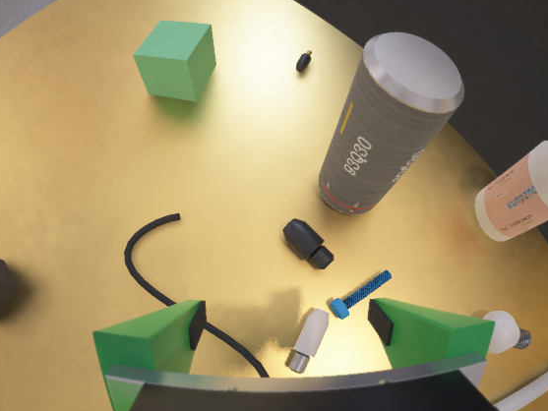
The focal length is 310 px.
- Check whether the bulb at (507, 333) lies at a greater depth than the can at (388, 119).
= yep
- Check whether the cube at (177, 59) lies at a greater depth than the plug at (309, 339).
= yep
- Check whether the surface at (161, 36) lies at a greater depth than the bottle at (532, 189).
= yep
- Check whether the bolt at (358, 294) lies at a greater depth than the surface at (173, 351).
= yep
